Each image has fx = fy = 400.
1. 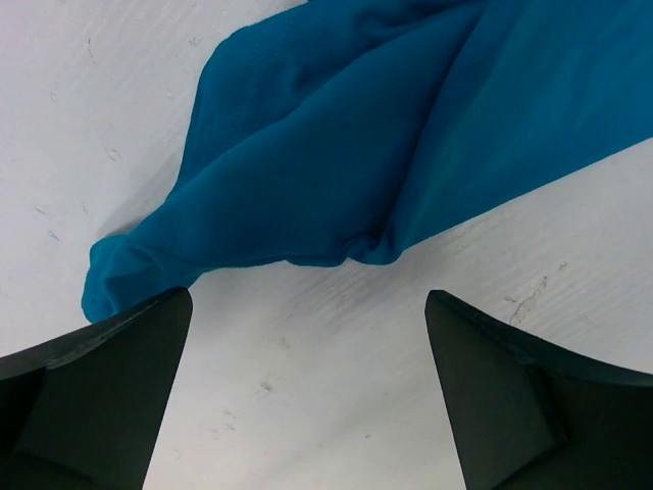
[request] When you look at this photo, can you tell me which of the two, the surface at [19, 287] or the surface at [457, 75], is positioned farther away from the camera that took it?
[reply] the surface at [19, 287]
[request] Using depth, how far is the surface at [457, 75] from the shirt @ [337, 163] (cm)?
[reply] 4.5 centimetres
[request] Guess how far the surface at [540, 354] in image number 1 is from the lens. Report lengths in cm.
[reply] 8.4 centimetres
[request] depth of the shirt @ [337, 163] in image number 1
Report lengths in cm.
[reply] 13.3 centimetres
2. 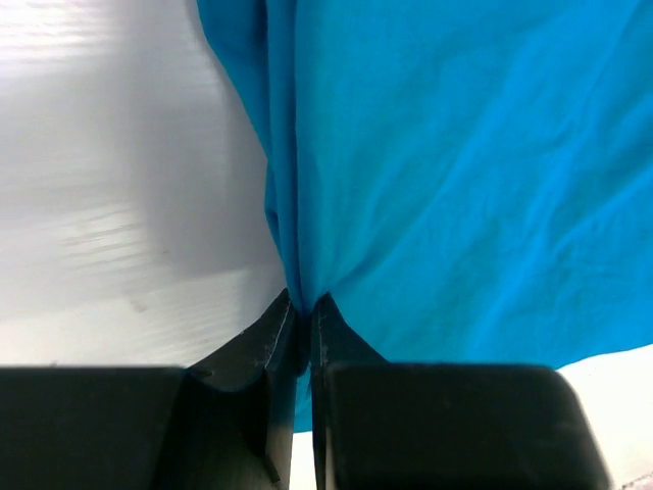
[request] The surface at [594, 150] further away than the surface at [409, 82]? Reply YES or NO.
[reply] YES
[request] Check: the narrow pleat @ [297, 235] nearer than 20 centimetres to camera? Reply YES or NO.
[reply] YES
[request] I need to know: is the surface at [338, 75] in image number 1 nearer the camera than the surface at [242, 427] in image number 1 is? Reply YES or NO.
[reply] YES
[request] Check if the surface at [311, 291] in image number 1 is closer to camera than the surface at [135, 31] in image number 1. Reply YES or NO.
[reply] NO
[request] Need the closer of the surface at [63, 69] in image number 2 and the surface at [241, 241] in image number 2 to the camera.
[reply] the surface at [63, 69] in image number 2
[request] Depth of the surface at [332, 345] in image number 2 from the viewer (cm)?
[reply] 9.3 centimetres
